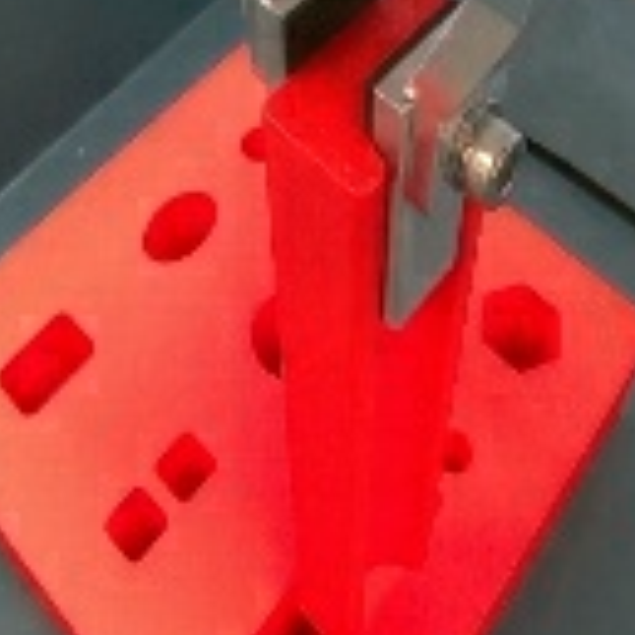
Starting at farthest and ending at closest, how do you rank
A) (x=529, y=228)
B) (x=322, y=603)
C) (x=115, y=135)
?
1. (x=115, y=135)
2. (x=529, y=228)
3. (x=322, y=603)

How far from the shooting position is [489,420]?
298mm

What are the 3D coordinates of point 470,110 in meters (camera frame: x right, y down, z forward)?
(0.022, -0.023, 0.114)

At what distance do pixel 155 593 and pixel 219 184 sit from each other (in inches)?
5.91

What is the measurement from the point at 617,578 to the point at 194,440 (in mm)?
183

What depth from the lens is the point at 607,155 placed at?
1.365 ft

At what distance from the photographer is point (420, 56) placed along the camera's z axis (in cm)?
12.4

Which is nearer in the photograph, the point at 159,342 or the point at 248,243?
the point at 159,342

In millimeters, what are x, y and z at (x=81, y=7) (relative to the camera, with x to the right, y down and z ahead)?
(-130, -127, 432)

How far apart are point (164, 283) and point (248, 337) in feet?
0.14

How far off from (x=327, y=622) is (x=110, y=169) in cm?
19.8

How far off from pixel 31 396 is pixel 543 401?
21.2 centimetres

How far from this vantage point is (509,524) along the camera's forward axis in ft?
0.91

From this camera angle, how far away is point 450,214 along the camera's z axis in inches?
5.37

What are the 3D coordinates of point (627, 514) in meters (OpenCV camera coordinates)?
(0.137, 0.065, 0.333)

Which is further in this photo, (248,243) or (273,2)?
(248,243)

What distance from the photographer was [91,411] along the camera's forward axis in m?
0.30

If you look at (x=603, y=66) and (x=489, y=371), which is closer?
(x=489, y=371)

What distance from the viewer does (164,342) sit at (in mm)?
313

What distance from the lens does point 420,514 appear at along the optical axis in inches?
8.51

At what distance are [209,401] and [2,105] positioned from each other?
197mm

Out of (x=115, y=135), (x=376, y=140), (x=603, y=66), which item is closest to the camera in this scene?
(x=376, y=140)

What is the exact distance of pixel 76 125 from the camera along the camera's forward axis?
0.45 meters
